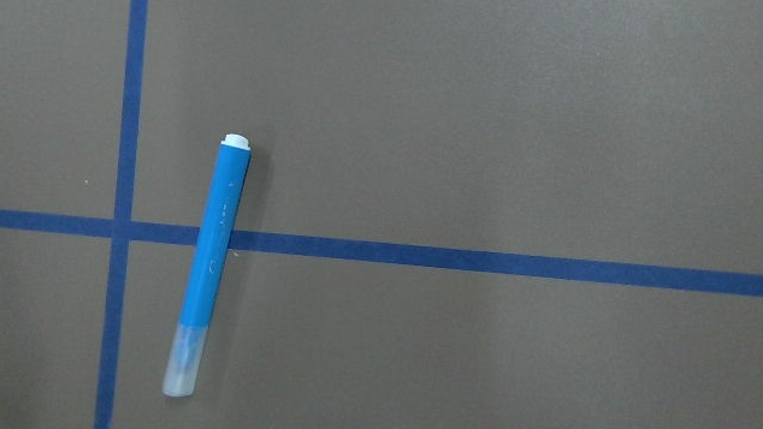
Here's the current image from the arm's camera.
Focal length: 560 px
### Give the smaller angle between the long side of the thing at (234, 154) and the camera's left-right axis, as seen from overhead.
76 degrees.

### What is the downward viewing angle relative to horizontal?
82 degrees.

